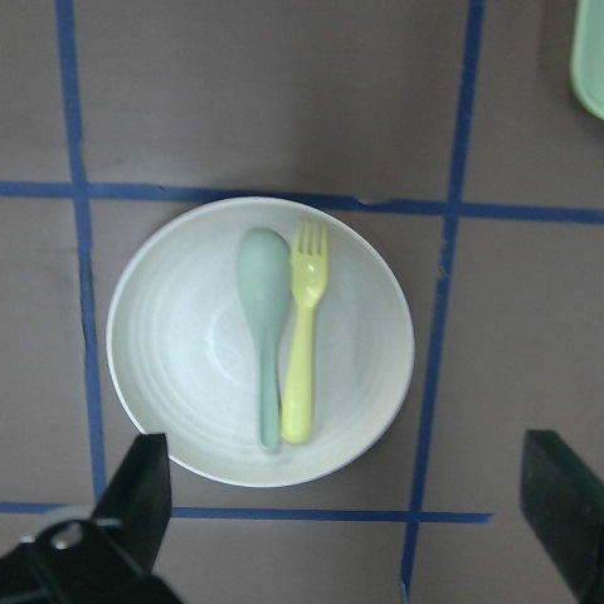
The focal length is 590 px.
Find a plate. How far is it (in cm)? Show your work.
Pixel: (181, 357)
Endpoints: (107, 342), (413, 342)
Apparent span = 413 - 107 = 306 px
True span ≈ 19.7 cm
Distance from the camera = focal length · true span / apparent span = 590 · 19.7 / 306 = 38.0 cm
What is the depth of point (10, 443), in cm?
42.1
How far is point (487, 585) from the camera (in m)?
0.484
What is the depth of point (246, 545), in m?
0.460
